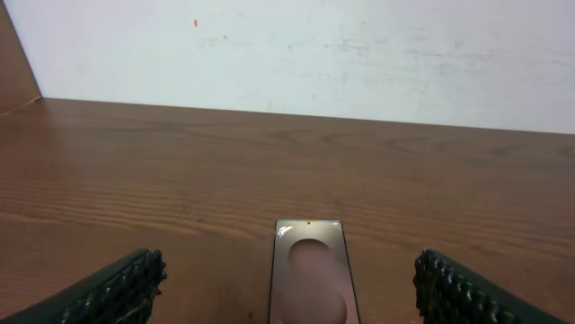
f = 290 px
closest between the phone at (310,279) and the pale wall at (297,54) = phone
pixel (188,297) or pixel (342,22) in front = pixel (188,297)
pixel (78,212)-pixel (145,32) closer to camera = pixel (78,212)
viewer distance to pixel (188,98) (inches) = 24.3
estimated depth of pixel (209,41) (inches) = 21.8
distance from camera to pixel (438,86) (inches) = 22.7
